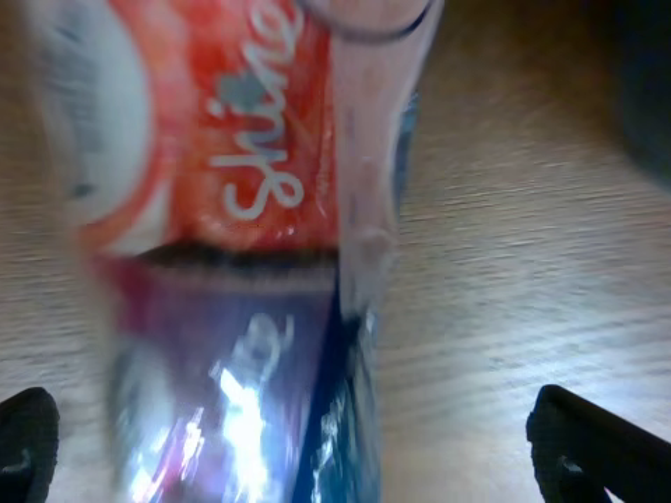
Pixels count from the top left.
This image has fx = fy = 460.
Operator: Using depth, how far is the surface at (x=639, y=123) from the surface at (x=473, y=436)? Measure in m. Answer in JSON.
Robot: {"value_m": 0.117}
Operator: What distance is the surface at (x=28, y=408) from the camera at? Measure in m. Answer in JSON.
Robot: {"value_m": 0.081}
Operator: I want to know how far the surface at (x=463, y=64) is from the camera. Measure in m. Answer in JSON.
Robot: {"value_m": 0.127}
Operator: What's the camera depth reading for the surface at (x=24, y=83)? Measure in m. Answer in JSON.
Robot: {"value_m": 0.117}
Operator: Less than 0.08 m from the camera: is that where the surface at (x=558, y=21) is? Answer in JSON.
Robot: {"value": false}
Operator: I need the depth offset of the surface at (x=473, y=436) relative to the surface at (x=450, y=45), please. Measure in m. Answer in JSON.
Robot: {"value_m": 0.044}
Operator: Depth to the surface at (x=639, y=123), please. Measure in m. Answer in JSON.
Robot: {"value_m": 0.137}
